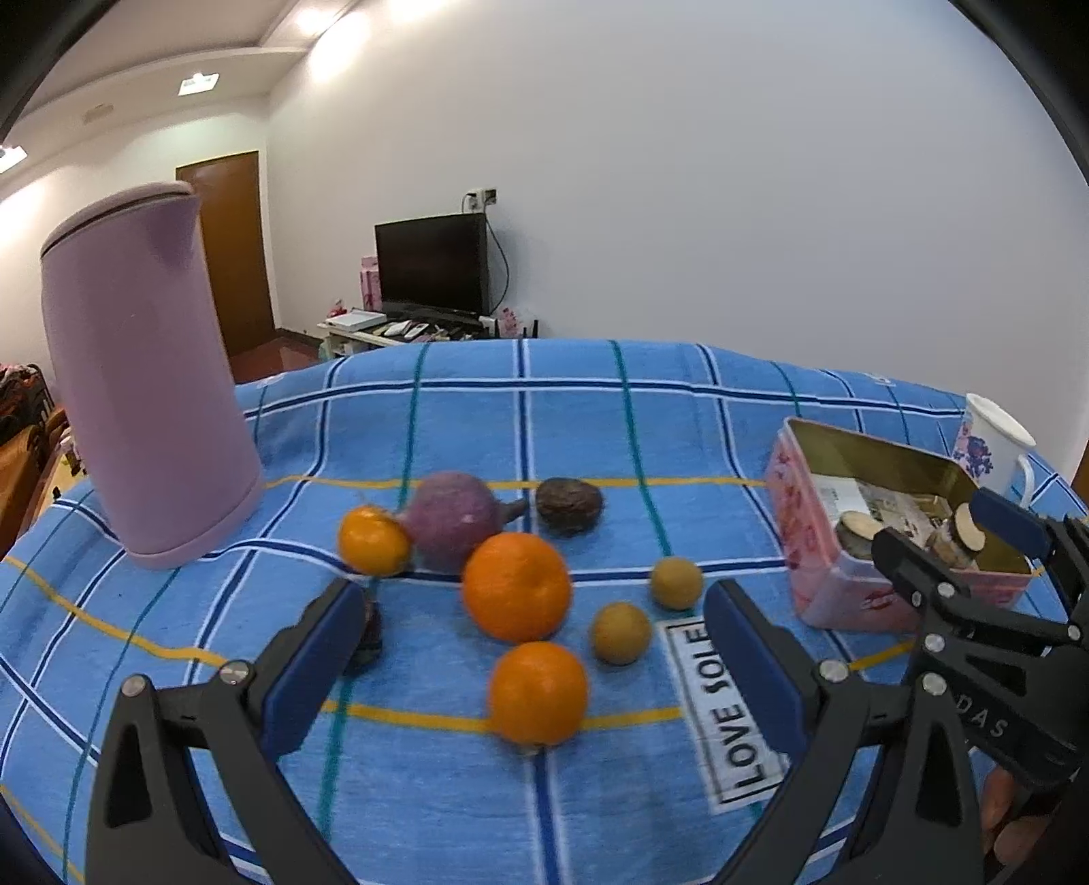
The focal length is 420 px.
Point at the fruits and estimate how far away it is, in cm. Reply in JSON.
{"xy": [516, 585], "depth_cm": 15.9}
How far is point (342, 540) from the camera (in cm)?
18.8
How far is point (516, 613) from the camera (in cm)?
15.6
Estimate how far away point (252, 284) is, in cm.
317.5
